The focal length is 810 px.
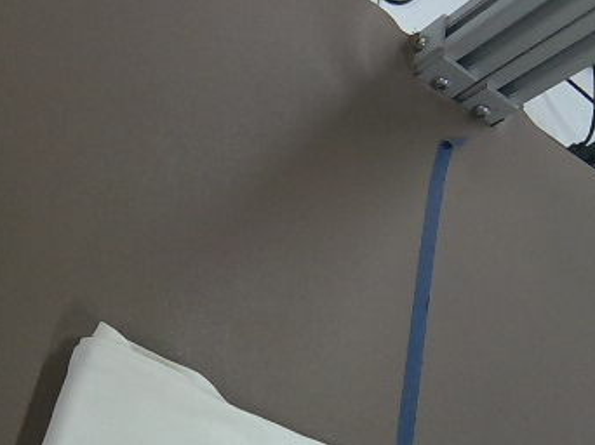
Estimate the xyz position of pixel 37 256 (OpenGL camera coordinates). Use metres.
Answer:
(-0.100, -0.013, -0.302)

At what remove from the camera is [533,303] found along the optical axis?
0.47m

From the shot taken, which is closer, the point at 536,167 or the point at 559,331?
the point at 559,331

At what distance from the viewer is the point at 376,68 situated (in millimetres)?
465

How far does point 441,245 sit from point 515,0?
130mm

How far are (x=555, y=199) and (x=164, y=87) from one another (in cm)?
27.3

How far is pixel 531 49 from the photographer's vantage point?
0.45 meters

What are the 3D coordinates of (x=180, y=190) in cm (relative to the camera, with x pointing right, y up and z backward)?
(-5.2, 1.4, -35.4)

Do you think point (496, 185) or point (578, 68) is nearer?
point (578, 68)

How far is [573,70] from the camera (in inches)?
17.83

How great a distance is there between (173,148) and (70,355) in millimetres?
109

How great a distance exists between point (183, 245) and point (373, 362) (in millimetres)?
109

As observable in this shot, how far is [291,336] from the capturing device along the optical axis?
36.2cm

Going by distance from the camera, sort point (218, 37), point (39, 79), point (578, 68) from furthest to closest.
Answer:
point (578, 68) → point (218, 37) → point (39, 79)

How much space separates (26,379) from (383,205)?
0.700 feet

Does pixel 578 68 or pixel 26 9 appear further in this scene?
pixel 578 68

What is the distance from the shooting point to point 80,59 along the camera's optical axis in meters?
0.35

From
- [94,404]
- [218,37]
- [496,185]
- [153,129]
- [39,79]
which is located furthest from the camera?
[496,185]

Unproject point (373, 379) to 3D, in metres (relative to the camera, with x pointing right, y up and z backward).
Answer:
(0.035, -0.074, -0.381)

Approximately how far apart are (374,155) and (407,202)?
0.101 ft

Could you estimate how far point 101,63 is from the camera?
1.161 feet

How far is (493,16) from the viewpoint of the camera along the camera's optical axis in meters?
0.44

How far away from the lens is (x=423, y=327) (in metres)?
0.41
